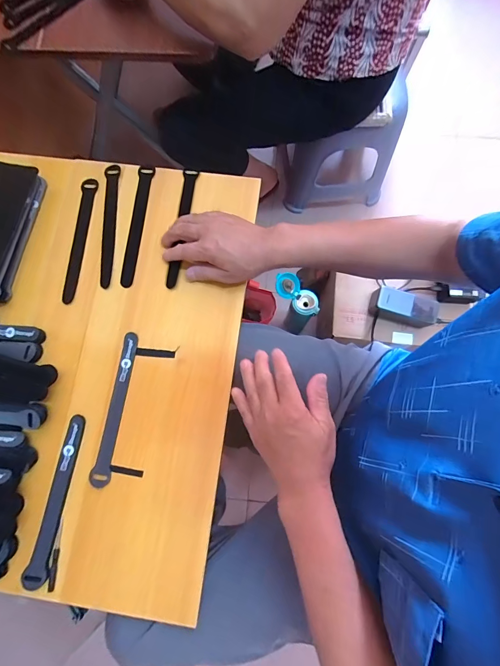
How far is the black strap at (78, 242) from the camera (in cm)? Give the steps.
Edge pixels: (91, 179), (65, 304)
Real size ≈ 19.3 cm
Apparent size = √((91 - 65)² + (304 - 179)²) = 128 px
Focal length ≈ 310 px
Depth = focal length × real size / apparent size = 310 × 19.3 / 128 = 46.7 cm
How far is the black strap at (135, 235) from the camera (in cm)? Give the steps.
Edge pixels: (147, 167), (127, 287)
Real size ≈ 18.4 cm
Apparent size = √((147 - 127)² + (287 - 167)²) = 122 px
Depth = focal length × real size / apparent size = 310 × 18.4 / 122 = 46.8 cm
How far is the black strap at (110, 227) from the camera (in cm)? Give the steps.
Edge pixels: (112, 165), (107, 288)
Real size ≈ 18.7 cm
Apparent size = √((112 - 107)² + (288 - 165)²) = 123 px
Depth = focal length × real size / apparent size = 310 × 18.7 / 123 = 47.1 cm
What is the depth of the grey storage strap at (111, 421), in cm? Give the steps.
Edge pixels: (137, 336), (99, 488)
Real size ≈ 21.1 cm
Apparent size = √((137 - 99)² + (488 - 336)²) = 157 px
Depth = focal length × real size / apparent size = 310 × 21.1 / 157 = 41.7 cm
